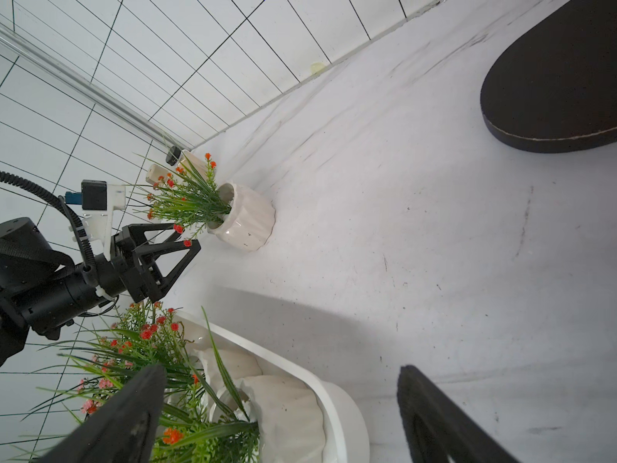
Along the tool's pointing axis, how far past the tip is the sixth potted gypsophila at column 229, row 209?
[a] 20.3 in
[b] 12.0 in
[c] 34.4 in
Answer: b
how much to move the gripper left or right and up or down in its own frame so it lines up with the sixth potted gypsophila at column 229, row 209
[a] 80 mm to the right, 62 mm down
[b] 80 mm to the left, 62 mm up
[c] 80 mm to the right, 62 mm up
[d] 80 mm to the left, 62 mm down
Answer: d
